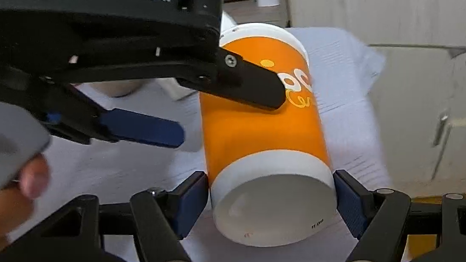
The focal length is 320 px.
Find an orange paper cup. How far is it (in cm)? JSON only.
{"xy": [272, 192], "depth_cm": 11.7}
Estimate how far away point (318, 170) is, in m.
0.120
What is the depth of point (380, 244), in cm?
6.5
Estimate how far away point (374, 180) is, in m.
0.201
